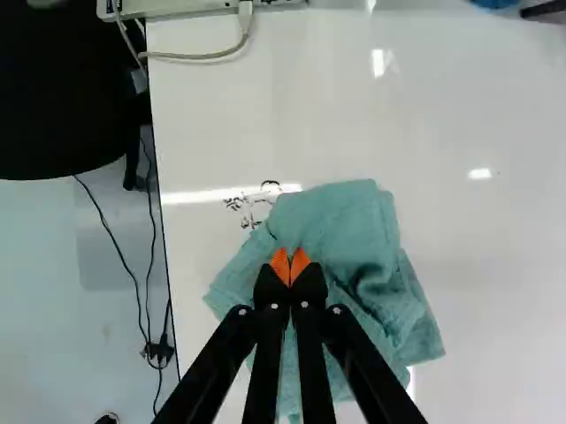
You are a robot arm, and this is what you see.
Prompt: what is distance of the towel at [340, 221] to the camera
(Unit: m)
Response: Close to 0.200 metres.

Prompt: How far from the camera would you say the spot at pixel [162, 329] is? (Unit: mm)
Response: The spot at pixel [162, 329] sits about 993 millimetres away.

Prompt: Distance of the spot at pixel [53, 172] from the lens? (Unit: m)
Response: I'd say 0.526 metres.

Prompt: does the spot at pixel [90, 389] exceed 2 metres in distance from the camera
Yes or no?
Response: No.

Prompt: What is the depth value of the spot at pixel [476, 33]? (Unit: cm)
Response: 22.4 centimetres from the camera.

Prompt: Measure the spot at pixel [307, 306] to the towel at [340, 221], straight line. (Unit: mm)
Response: My estimate is 97 millimetres.

